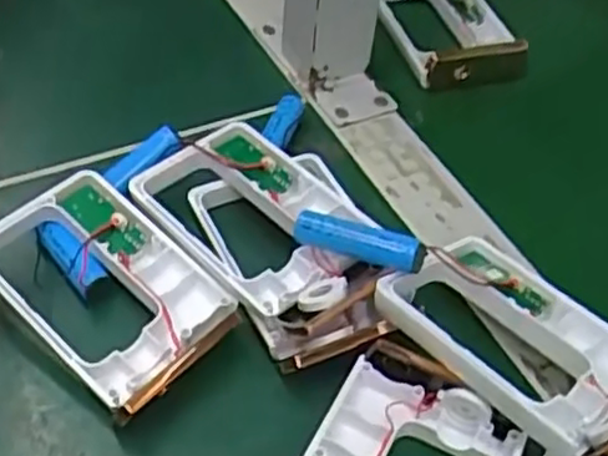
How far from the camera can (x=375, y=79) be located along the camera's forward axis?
459 mm

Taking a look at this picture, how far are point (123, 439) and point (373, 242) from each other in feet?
0.398

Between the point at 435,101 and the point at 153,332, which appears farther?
the point at 435,101

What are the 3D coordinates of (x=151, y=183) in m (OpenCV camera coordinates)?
(-0.069, -0.020, 0.362)

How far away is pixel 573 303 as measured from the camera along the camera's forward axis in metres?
0.329

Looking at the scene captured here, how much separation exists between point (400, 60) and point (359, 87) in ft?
0.097

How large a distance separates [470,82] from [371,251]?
0.192m

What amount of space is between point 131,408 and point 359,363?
0.289ft

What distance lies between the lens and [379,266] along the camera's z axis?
0.326 meters

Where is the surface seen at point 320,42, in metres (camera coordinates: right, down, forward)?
(0.009, -0.098, 0.428)

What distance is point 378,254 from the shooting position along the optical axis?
12.62 inches

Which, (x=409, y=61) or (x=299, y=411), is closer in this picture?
(x=299, y=411)

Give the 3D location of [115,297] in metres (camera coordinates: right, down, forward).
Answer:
(-0.080, 0.029, 0.339)

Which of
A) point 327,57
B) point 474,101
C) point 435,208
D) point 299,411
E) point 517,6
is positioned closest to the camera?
point 299,411

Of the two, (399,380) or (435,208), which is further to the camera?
(435,208)

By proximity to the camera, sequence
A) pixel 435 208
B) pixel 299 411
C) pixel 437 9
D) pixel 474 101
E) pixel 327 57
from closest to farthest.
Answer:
pixel 299 411 < pixel 435 208 < pixel 327 57 < pixel 474 101 < pixel 437 9

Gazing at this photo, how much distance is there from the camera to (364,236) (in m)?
0.318

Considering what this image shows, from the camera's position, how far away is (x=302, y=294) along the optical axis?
32.4 centimetres

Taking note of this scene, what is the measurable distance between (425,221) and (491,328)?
7.2 centimetres

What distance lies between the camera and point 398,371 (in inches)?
12.18

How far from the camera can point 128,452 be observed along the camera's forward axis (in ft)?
0.988

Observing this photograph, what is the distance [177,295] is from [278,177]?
2.83 inches

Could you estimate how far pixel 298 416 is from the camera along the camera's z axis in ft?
1.009
